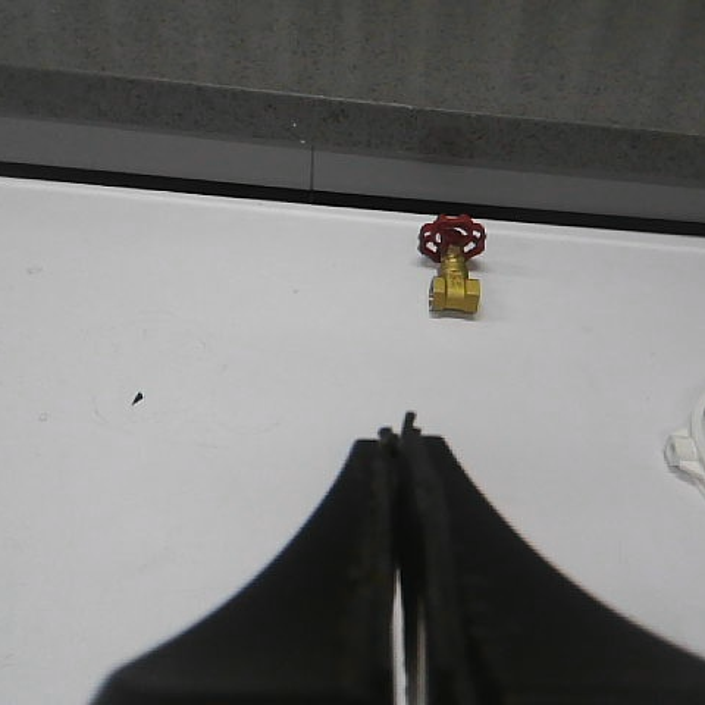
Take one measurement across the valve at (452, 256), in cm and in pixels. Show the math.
Real size ~ 7.1 cm
Edge pixels: (452, 216), (452, 309)
Apparent size = 309 - 216 = 93 px
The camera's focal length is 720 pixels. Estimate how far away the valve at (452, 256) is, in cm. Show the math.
Depth = focal length * real size / apparent size = 720 * 7.1 / 93 = 55.0 cm
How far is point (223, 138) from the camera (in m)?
0.57
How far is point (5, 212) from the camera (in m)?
0.56
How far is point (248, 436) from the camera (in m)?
0.42
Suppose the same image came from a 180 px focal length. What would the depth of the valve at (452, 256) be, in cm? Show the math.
Depth = focal length * real size / apparent size = 180 * 7.1 / 93 = 13.7 cm
